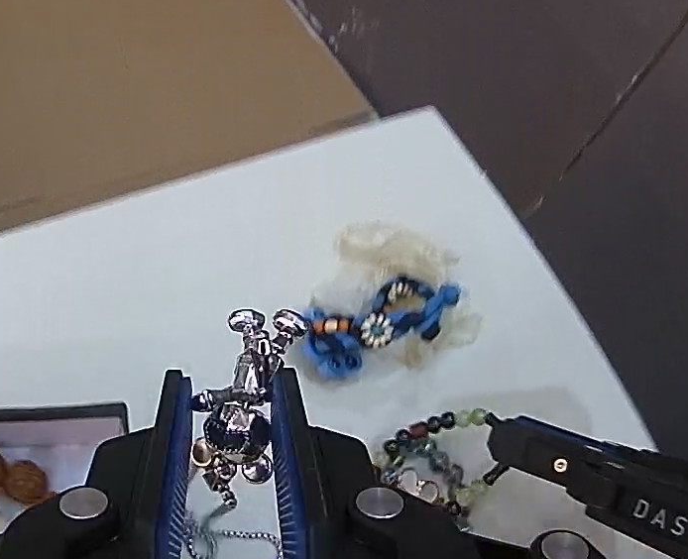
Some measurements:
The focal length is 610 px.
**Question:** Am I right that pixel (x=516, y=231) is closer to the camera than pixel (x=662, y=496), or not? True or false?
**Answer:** False.

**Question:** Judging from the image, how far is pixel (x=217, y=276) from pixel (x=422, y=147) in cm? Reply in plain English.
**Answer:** Straight line: 16.4 centimetres.

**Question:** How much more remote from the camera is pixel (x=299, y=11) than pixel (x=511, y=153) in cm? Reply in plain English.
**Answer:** Just about 29.4 centimetres.

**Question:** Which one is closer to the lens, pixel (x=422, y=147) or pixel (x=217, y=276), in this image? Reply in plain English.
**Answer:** The nearer one is pixel (x=217, y=276).

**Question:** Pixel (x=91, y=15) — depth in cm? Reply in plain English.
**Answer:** Roughly 95.2 centimetres.

